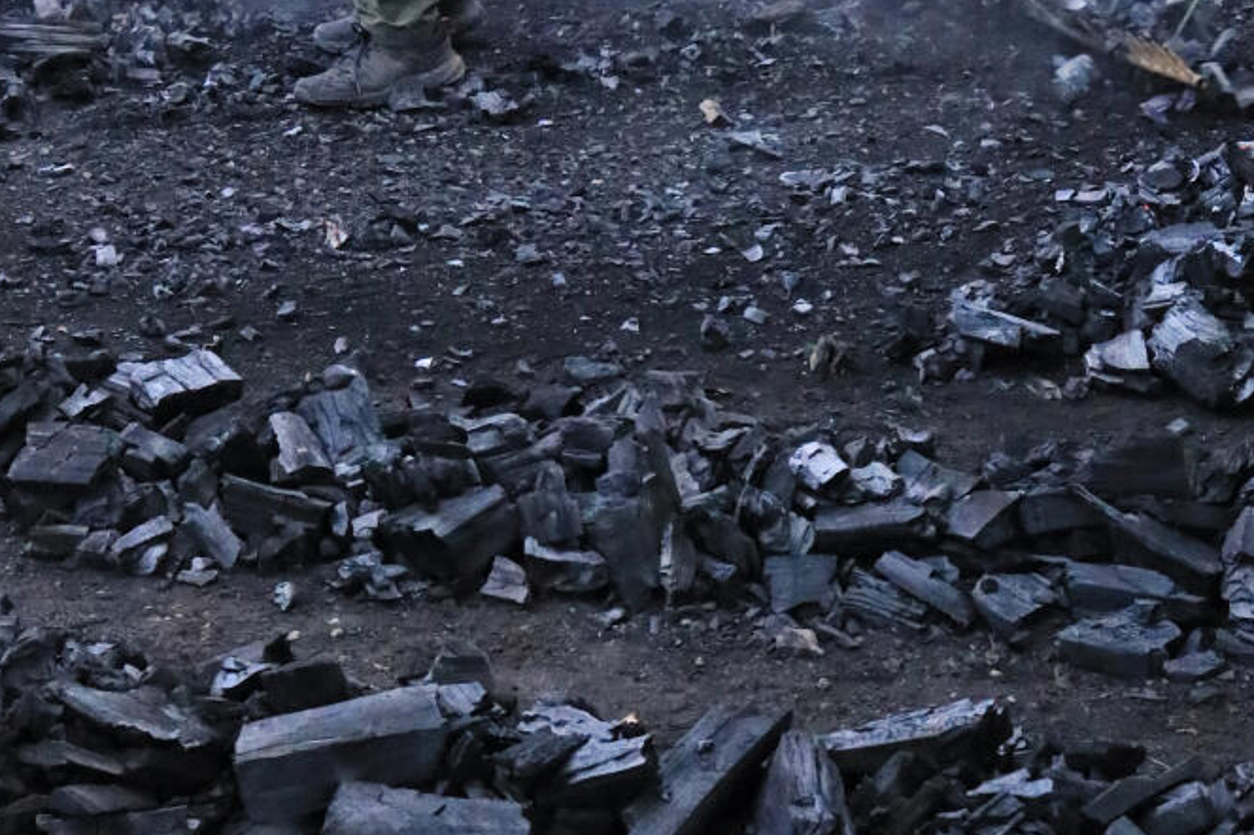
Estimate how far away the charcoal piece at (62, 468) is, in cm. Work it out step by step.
Endpoints: (10, 463), (114, 463)
Real span ≈ 17.1 cm
Apparent span = 114 − 10 = 104 px
Focal length ≈ 2500 px
Distance from the camera = focal length × real span ÷ apparent span = 2500 × 17.1 ÷ 104 = 411.1 cm
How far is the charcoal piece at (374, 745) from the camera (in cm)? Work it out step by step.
Endpoints: (234, 756), (483, 697)
Real span ≈ 34.0 cm
Apparent span = √((483 − 234)² + (756 − 697)²) = 256 px
Distance from the camera = focal length × real span ÷ apparent span = 2500 × 34.0 ÷ 256 = 332.0 cm
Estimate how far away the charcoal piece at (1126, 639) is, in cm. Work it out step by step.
Endpoints: (1058, 657), (1181, 633)
Real span ≈ 18.5 cm
Apparent span = √((1181 − 1058)² + (657 − 633)²) = 125 px
Distance from the camera = focal length × real span ÷ apparent span = 2500 × 18.5 ÷ 125 = 370.0 cm
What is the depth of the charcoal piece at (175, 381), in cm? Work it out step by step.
Endpoints: (115, 391), (234, 370)
Real span ≈ 21.1 cm
Apparent span = √((234 − 115)² + (391 − 370)²) = 121 px
Distance from the camera = focal length × real span ÷ apparent span = 2500 × 21.1 ÷ 121 = 436.0 cm
